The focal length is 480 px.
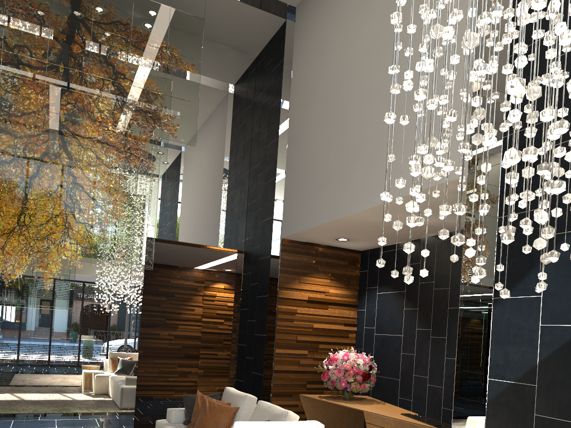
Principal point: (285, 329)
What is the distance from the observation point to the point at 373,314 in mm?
6671

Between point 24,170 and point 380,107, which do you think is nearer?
point 380,107

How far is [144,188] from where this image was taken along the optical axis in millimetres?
6098

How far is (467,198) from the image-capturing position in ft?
11.8

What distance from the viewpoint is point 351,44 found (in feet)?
17.0

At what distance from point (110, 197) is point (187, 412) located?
111 inches

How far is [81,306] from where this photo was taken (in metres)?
6.65

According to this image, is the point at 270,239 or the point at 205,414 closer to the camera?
the point at 205,414

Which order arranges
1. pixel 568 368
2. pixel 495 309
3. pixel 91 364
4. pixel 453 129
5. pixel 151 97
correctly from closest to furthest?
pixel 568 368 → pixel 495 309 → pixel 453 129 → pixel 151 97 → pixel 91 364

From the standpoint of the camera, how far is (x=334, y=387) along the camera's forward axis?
6.03 metres

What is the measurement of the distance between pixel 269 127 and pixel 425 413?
15.1 ft

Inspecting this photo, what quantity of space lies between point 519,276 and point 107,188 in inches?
190

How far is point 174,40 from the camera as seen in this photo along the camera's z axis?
6223 mm

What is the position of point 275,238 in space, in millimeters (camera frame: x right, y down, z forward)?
(-143, -1262, 6650)

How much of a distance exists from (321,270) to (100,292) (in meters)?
3.12

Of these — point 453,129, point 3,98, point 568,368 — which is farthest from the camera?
point 3,98

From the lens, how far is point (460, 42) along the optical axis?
3.75m

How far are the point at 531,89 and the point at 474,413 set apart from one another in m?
2.42

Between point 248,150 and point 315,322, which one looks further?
point 248,150

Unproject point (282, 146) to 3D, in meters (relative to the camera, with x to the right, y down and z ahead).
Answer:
(-0.03, -2.52, 6.61)

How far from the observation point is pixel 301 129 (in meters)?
6.13

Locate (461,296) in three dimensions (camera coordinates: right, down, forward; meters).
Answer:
(1.31, -0.24, 3.57)

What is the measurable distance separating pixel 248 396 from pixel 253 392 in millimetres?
2088
